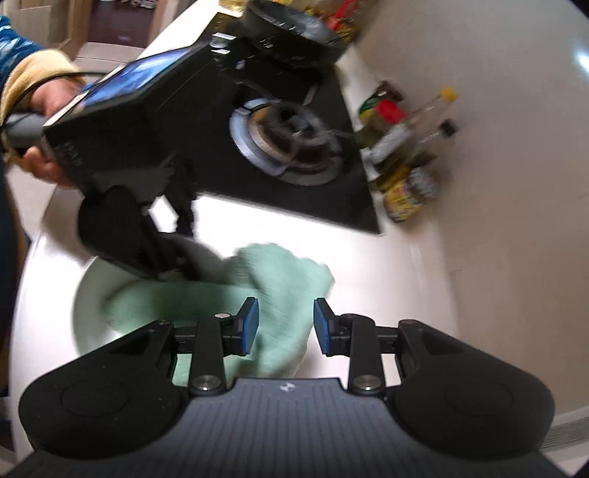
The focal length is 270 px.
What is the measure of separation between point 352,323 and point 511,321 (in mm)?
374

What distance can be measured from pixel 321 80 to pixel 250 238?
51.8cm

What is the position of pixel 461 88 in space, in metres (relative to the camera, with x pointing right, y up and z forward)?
(0.358, 0.303, 0.414)

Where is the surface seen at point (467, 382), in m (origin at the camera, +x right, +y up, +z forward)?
(0.043, -0.034, 0.048)

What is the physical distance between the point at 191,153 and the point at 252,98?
180mm

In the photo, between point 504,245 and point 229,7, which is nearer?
point 504,245

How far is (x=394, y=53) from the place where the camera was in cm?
61.5

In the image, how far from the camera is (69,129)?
0.09 m

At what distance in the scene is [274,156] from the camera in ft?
1.35

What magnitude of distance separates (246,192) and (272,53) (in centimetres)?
43.6

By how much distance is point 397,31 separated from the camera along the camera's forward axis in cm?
59.8

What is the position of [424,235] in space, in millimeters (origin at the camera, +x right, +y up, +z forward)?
(263, 5, 477)

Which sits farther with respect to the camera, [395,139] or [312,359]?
[395,139]

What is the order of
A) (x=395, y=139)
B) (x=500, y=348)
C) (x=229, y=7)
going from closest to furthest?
(x=500, y=348) → (x=395, y=139) → (x=229, y=7)

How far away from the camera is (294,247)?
0.38 m

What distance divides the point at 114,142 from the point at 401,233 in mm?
501

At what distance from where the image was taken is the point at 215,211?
349mm

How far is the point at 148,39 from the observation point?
1.41 meters

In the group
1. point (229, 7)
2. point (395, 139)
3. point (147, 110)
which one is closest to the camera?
point (147, 110)

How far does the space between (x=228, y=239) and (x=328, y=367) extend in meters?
0.21

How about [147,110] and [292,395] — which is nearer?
[292,395]

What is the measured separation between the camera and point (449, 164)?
44.7 centimetres

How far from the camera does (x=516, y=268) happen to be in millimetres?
299
